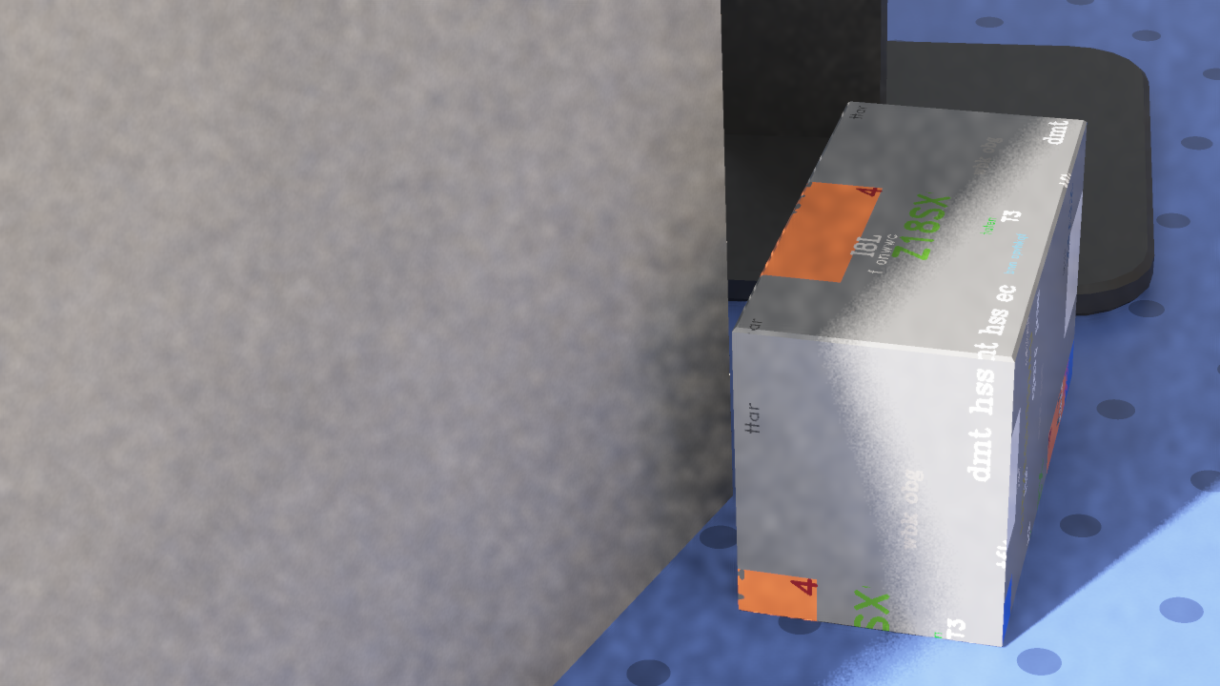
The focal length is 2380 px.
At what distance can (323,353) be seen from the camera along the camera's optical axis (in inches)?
16.56

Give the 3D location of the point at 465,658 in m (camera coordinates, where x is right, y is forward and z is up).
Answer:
(-0.030, 0.490, -0.065)

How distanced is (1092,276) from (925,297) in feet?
0.503

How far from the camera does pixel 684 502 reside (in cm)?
56.5

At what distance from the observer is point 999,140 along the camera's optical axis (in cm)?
58.3

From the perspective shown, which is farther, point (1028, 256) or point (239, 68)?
point (1028, 256)

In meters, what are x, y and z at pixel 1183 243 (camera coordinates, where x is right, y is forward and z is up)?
(0.167, 0.691, 0.029)

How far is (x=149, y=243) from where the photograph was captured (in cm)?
37.2

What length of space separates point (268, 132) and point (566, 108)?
9.6cm

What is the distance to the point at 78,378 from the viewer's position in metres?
0.365

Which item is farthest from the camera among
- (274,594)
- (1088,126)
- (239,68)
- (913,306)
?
(1088,126)

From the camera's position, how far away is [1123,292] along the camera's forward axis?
65.6 centimetres

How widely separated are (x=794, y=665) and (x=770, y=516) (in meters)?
0.033

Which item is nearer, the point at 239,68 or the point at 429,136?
the point at 239,68

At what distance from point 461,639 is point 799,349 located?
0.095 meters

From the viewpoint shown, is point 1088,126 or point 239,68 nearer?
point 239,68

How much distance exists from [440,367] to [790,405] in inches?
3.66

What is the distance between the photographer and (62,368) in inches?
14.22

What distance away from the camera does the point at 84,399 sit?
367 mm

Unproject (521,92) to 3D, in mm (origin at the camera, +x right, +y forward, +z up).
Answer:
(-17, 459, 48)

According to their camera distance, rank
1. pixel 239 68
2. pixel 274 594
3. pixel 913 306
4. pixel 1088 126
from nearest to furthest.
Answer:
pixel 239 68
pixel 274 594
pixel 913 306
pixel 1088 126

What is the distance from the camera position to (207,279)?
387 millimetres

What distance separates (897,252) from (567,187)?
9.1 centimetres
